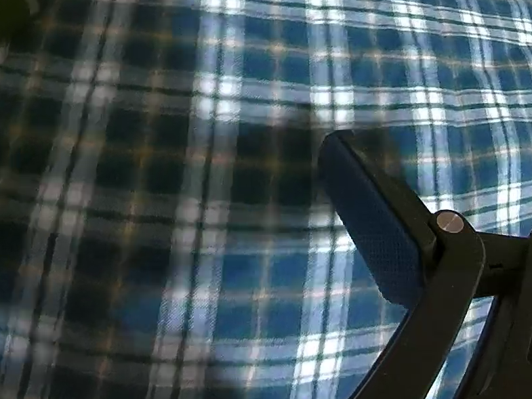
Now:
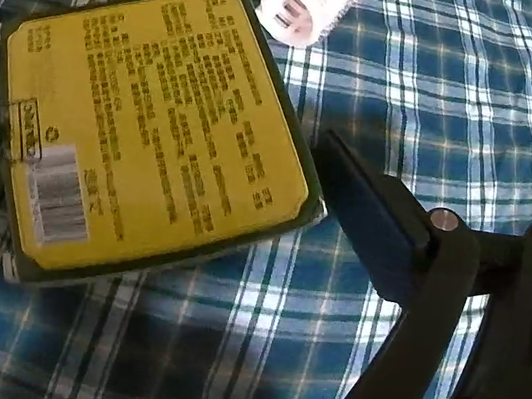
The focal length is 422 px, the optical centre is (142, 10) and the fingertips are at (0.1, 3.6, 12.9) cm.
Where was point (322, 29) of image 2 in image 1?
out of view
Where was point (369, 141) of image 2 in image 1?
[178, 47]
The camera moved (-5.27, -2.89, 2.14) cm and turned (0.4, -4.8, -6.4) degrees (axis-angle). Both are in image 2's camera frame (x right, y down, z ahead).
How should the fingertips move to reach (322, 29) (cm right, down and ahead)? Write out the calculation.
Same point in image 1: out of view, so can't triangulate
Estimated depth ≈ 12.6 cm
Right of the camera ≈ 5.7 cm
Down from the camera ≈ 0.6 cm
From the fingertips = (right, down, depth) - fingertips = (5.7, 0.6, 12.6) - (0.1, 3.6, 12.9) = (5.6, -3.0, -0.3) cm
Would the fingertips close on that exact spot? no
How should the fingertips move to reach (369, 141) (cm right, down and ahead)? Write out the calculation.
Same point in image 1: (178, 47)
Lens distortion: too large to triangulate
Estimated depth ≈ 12.2 cm
Right of the camera ≈ 7.6 cm
Down from the camera ≈ 4.4 cm
From the fingertips = (right, down, depth) - fingertips = (7.6, 4.4, 12.2) - (0.1, 3.6, 12.9) = (7.5, 0.8, -0.7) cm
Would the fingertips close on that exact spot? no
